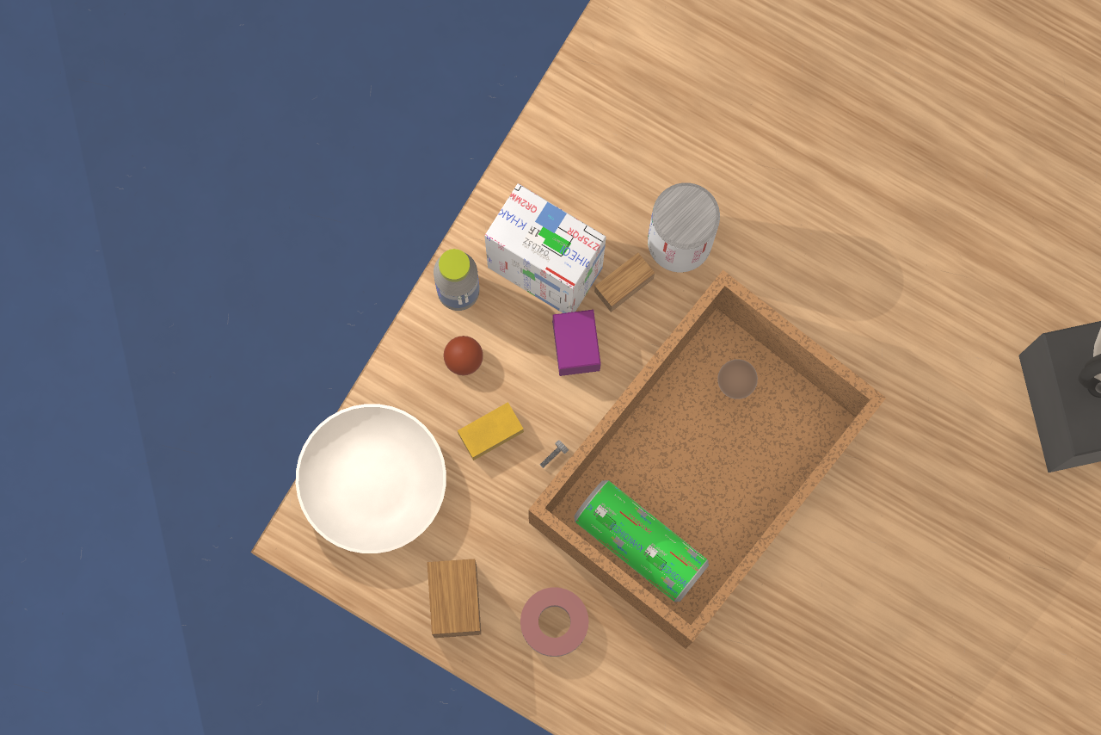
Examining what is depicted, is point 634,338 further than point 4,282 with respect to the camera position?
No

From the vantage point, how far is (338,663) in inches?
135.28

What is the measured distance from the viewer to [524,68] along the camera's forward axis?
11.716ft

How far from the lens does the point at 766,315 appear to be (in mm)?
2495

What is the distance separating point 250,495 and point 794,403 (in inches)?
43.15

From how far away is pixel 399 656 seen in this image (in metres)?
3.44

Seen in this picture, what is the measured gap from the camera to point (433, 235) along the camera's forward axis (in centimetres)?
353.2

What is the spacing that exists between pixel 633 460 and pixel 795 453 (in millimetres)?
162

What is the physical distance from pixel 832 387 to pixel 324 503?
1.697 feet

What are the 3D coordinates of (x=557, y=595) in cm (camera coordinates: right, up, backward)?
(0.7, -22.5, -255.1)

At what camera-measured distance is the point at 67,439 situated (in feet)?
11.43

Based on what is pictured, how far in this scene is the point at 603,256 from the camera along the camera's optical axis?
8.393 feet

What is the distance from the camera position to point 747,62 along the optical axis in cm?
266.0

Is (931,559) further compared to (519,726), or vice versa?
(519,726)

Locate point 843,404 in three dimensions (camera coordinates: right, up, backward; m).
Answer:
(0.293, -0.037, -2.583)

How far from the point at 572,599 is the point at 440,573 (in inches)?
5.43

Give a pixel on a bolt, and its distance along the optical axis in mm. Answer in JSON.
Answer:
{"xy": [555, 453], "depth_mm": 2583}

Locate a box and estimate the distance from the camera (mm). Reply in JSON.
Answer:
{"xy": [544, 250], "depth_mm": 2470}
